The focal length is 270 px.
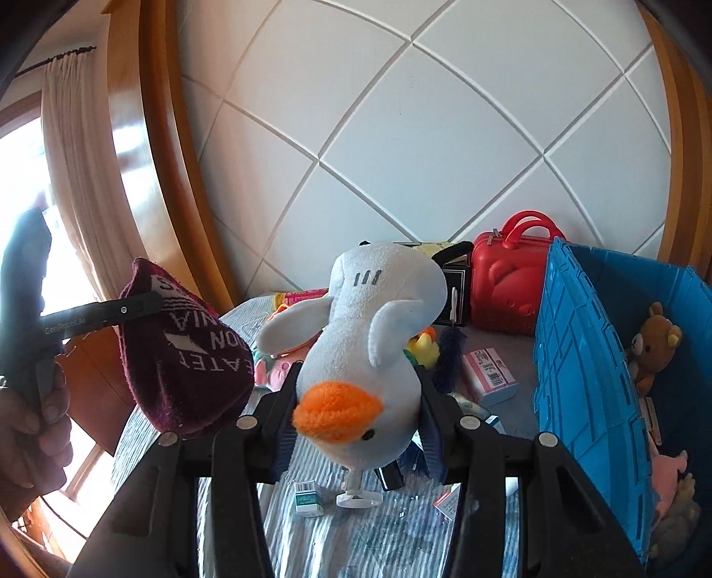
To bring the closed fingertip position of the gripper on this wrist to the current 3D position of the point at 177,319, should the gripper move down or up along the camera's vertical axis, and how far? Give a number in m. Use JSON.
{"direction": "up", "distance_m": 0.021}

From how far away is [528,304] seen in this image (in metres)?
0.531

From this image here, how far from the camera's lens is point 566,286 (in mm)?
303

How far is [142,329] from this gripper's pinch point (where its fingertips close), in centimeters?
17.9

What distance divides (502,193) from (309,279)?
0.671m

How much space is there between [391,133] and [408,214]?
22.4 centimetres

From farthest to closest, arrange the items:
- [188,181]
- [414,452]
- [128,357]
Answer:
[188,181] > [414,452] > [128,357]

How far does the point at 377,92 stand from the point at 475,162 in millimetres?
298

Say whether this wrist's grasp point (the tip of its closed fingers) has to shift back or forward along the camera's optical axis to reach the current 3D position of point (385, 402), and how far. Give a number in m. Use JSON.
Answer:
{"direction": "back", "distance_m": 0.046}

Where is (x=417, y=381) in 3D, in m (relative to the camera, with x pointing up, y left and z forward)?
(-0.030, -0.023, 0.099)

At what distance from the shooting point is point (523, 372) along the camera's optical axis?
1.702 ft

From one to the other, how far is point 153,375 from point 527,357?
27.19 inches

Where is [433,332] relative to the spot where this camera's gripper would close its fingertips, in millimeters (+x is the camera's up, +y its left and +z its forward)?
(-25, -151, 391)

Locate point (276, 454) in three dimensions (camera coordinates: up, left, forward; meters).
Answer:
(-0.045, 0.023, 0.069)

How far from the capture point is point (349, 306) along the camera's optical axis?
4.47 inches

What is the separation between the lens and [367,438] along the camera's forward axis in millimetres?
83

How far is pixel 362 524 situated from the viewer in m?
0.331

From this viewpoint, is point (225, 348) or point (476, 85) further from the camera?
point (476, 85)

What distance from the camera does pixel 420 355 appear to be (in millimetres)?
507

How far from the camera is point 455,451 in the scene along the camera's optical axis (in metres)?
0.068

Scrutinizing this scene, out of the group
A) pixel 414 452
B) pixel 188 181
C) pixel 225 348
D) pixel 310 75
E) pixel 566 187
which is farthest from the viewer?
pixel 188 181

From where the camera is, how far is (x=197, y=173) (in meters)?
0.746

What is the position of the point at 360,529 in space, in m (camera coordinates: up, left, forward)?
(-0.364, -0.008, 0.324)

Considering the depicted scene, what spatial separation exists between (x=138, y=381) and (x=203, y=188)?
84.9cm

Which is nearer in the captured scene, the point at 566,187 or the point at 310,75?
the point at 566,187

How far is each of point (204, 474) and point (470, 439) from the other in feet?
0.264

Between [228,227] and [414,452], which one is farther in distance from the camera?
[228,227]
